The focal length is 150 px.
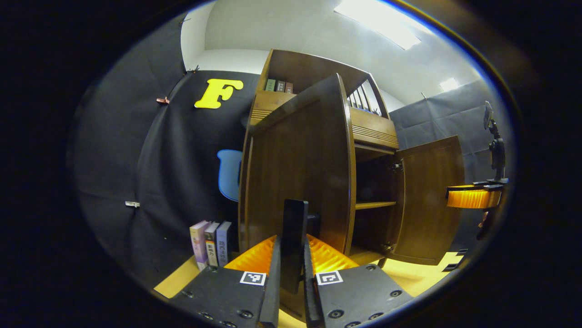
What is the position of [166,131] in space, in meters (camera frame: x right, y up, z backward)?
(-0.746, 0.236, -0.628)

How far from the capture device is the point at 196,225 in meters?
0.410

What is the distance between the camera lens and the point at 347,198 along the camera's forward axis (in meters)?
0.127

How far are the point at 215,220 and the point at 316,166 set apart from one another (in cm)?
75.5

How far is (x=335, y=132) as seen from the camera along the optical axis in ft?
0.496

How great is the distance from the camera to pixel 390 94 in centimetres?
212.5

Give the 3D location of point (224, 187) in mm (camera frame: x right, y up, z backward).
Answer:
(-356, -131, -741)

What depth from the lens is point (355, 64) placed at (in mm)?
1652

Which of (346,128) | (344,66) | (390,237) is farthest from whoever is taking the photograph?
(344,66)

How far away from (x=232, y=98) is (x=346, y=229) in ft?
3.356

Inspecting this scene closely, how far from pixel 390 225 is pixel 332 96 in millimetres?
589

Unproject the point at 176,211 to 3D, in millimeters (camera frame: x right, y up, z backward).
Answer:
(-630, -287, -592)

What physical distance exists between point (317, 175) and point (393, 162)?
51.4cm

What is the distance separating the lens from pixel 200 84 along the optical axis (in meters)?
0.754

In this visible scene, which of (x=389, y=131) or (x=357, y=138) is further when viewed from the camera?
(x=389, y=131)

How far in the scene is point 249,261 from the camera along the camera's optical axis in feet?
0.256

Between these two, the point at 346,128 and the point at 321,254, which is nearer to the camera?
the point at 321,254

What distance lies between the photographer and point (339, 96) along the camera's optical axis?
149mm

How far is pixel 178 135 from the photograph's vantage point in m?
0.662

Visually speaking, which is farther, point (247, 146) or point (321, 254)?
point (247, 146)

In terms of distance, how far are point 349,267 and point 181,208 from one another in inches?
33.84

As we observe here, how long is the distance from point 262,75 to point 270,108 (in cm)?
21.5

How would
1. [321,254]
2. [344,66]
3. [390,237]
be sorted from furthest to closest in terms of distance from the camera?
[344,66], [390,237], [321,254]
